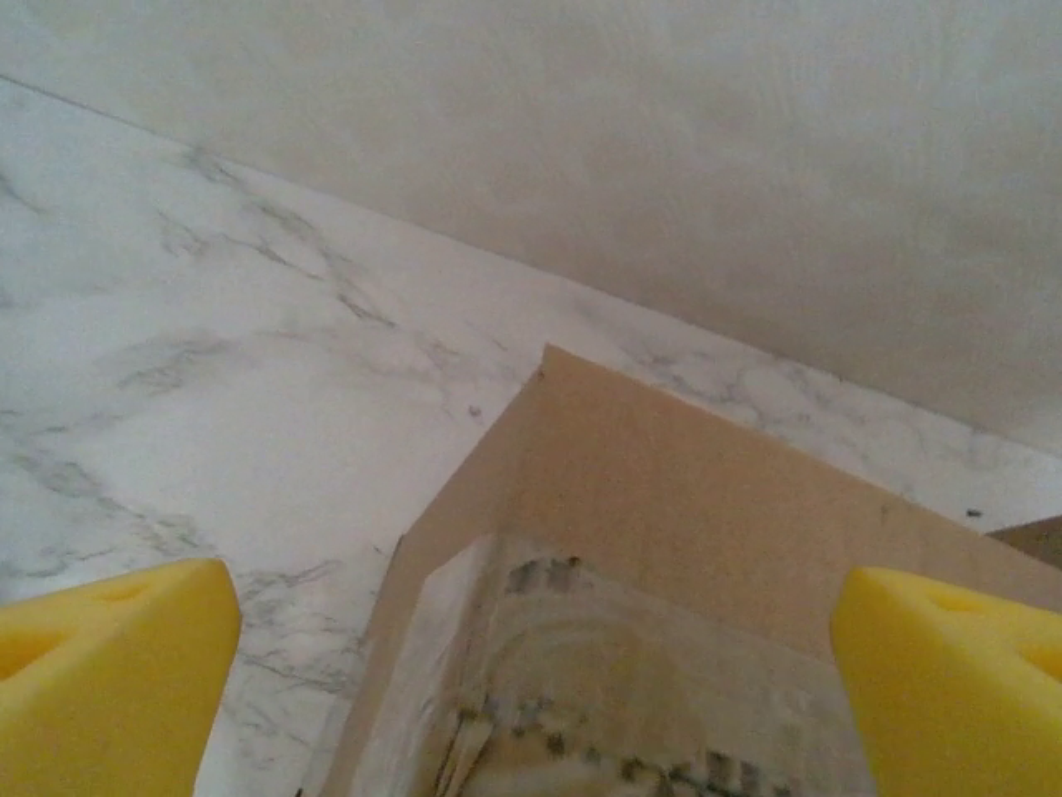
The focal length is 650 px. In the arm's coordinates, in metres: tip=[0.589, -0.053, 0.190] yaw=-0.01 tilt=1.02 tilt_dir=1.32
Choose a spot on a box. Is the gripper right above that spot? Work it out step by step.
Box: at (599, 621)
Spot straight below the gripper: (517, 605)
Offset right in the picture ≈ 0.014 m
Offset up in the picture ≈ -0.002 m
Picture right, in the arm's axes = (cos(yaw), sin(yaw)) = (cos(-0.01), sin(-0.01)) = (1.000, -0.010)
Picture up, in the arm's axes = (-sin(yaw), cos(yaw)) = (0.010, 1.000)
Move = offset right * picture right + offset up * picture up = 0.014 * (1.000, -0.010) + (-0.002) * (0.010, 1.000) = (0.014, -0.002) m
New position = tip + move = (0.589, -0.053) + (0.014, -0.002) = (0.603, -0.055) m
Length of the move = sqrt(0.014^2 + (-0.002)^2) = 0.014 m
Lined up (within 0.02 m)? 0.014 < 0.02, so yes
